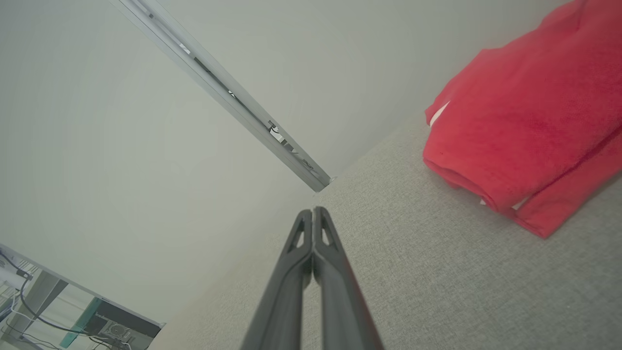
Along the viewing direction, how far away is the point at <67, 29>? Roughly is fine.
435 millimetres from the camera.
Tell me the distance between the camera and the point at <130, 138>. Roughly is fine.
Depth: 560 millimetres.
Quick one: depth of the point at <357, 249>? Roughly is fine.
About 267 millimetres.
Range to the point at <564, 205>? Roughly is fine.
Maybe 149 millimetres.
